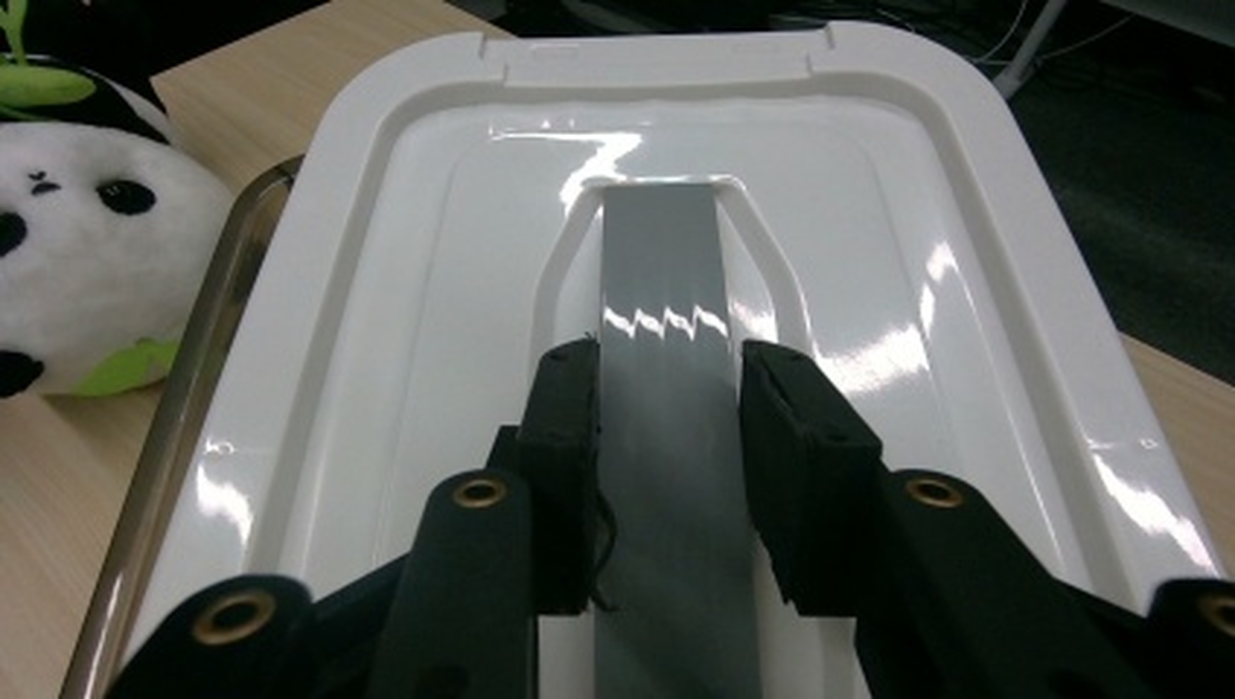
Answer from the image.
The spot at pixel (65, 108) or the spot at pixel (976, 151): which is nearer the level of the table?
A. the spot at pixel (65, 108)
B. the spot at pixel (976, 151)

A

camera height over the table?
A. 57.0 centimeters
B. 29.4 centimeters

B

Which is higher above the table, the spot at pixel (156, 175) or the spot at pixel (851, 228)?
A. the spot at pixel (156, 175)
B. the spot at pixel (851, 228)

B

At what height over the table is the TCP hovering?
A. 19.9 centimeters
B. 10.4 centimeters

A

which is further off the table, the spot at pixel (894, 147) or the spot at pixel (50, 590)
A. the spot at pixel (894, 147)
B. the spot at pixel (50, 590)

A

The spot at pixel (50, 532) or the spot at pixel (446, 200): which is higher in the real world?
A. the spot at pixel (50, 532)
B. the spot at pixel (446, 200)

B

